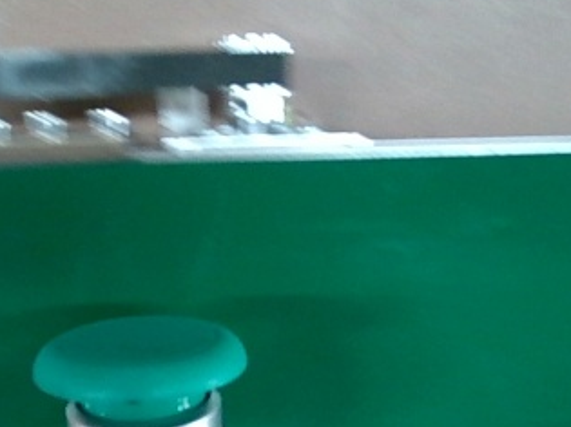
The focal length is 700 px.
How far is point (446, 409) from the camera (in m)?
0.18
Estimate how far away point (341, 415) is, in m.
0.18
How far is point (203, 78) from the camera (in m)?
0.18
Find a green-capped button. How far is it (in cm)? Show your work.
Location: (140, 371)
Edge pixels: (33, 372), (241, 372)
Span in pixels = 241 − 33 = 208 px
Real span ≈ 4.0 cm
Distance = focal length × real span / span in pixels = 700 × 4.0 / 208 = 13.5 cm
